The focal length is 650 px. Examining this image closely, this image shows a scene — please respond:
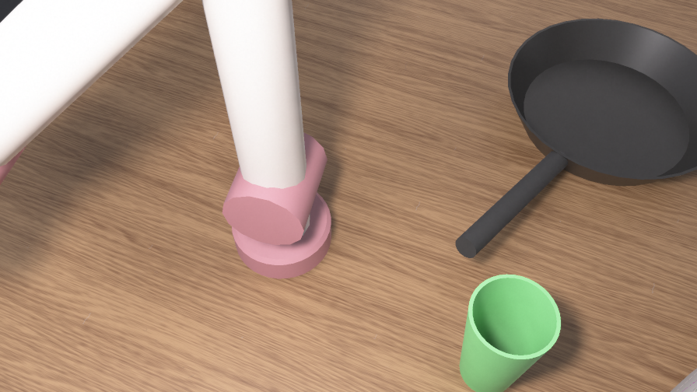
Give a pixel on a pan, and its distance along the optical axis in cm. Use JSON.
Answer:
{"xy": [597, 111], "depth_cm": 75.0}

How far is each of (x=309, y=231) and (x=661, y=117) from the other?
0.435 metres

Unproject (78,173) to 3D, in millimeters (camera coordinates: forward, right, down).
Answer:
(698, -290, -25)

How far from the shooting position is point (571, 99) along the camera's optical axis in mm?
761

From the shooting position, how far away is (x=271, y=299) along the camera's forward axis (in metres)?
0.615

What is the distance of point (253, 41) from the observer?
40.7 centimetres

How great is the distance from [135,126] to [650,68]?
0.610 m

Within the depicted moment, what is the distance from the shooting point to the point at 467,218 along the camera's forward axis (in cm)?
67.0

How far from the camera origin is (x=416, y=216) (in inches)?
26.38

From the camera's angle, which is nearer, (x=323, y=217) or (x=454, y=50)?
(x=323, y=217)

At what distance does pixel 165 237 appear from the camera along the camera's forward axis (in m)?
0.653

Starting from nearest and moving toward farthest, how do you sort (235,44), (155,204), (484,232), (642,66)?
(235,44) < (484,232) < (155,204) < (642,66)

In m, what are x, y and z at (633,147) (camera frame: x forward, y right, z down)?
(0.720, 0.316, -0.054)

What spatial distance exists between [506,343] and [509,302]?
61 mm

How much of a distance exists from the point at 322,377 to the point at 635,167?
1.333 ft

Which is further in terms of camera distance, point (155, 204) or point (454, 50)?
point (454, 50)

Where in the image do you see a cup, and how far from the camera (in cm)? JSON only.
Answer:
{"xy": [509, 329], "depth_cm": 55.7}

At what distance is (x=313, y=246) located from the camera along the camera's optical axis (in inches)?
23.96

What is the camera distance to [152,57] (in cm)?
79.9
